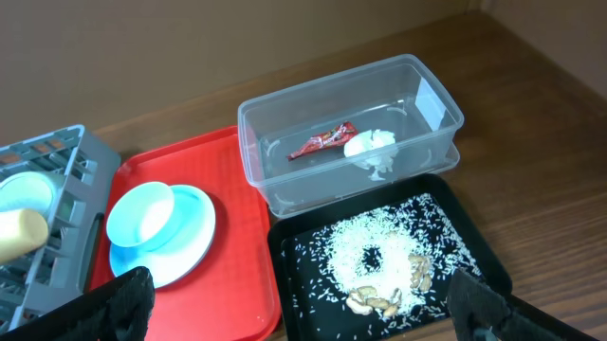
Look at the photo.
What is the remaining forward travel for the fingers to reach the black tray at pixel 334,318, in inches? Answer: 8.2
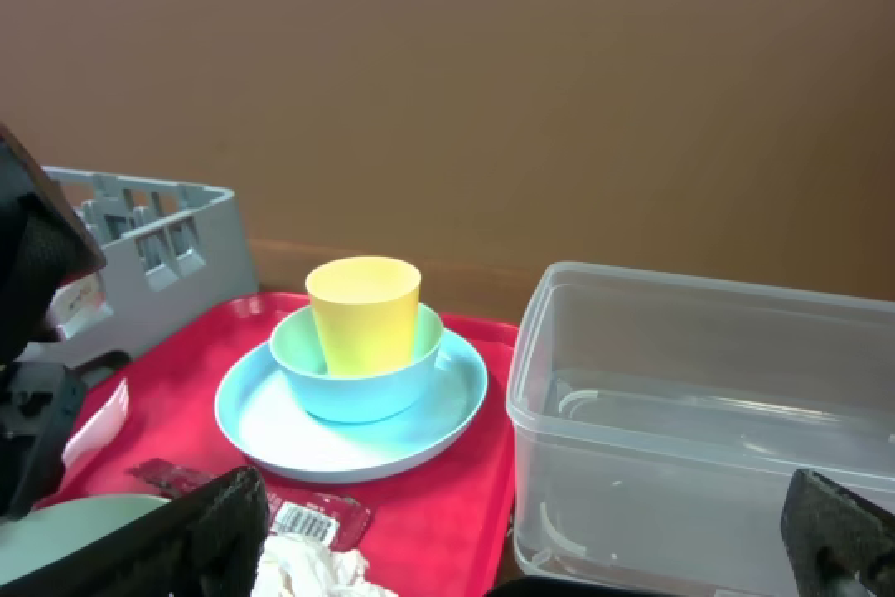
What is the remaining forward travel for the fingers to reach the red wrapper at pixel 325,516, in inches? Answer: 5.6
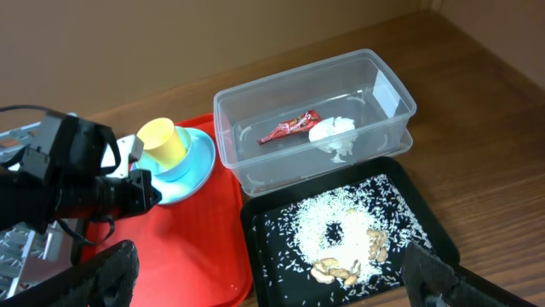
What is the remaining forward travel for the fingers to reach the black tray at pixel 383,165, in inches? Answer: 13.5
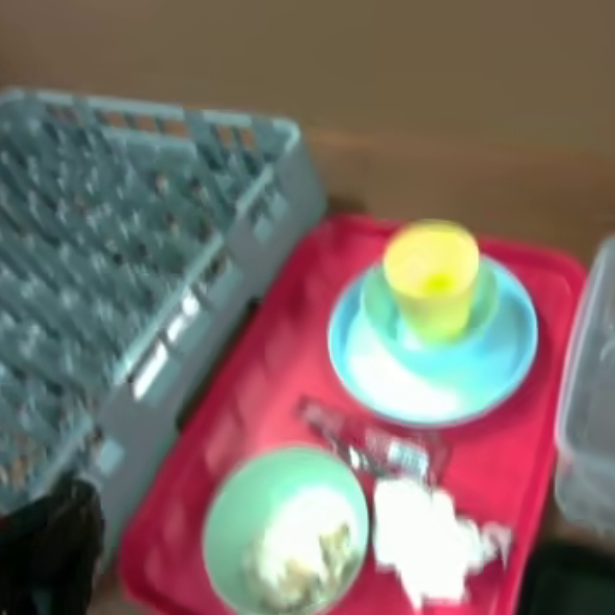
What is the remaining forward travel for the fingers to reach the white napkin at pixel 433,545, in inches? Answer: 8.0
